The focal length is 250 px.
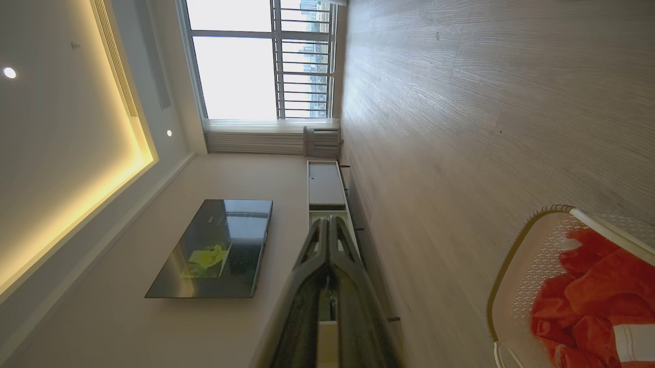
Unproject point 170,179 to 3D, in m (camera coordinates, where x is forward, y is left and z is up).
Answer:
(3.279, 2.026, 0.049)

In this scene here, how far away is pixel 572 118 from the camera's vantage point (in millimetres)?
466

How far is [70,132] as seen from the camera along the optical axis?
233.0cm

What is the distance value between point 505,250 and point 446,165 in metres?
0.37

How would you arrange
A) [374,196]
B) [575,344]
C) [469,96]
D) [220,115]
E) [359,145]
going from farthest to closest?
[220,115] → [359,145] → [374,196] → [469,96] → [575,344]

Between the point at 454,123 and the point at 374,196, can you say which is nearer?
the point at 454,123

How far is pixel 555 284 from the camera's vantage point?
411mm

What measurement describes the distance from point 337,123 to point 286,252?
2.28 meters

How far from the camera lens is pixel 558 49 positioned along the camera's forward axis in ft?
1.60

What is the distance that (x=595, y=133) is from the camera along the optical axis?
42.4cm

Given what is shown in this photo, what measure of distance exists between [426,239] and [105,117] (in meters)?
3.42

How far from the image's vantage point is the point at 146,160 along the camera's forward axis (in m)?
3.20

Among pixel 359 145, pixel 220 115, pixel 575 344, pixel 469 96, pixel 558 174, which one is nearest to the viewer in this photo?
pixel 575 344

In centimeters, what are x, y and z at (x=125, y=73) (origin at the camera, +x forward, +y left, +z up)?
(283.7, 230.4, 126.8)

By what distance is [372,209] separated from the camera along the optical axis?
203.3 centimetres

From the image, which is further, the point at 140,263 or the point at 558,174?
the point at 140,263

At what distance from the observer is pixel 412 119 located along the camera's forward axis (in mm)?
1238

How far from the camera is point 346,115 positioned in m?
3.32

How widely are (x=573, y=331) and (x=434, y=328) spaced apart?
2.471 feet

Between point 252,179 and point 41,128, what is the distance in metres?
1.98

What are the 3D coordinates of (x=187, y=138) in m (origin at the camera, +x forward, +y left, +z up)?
(3.876, 2.141, 0.688)

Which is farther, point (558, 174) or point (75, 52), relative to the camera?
point (75, 52)

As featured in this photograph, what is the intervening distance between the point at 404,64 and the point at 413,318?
1.31 m
